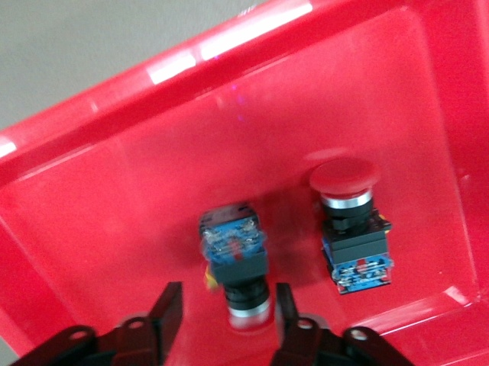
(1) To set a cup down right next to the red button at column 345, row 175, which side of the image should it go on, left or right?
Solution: right
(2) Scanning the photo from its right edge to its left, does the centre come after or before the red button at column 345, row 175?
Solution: after
